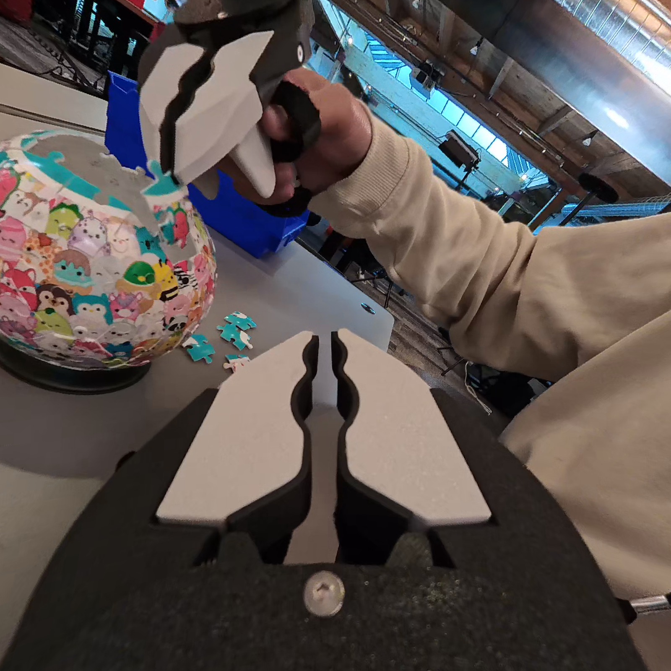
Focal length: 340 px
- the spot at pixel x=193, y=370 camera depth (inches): 10.8
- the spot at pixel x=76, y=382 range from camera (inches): 8.0
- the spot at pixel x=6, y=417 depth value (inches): 6.7
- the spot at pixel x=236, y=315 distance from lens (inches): 14.7
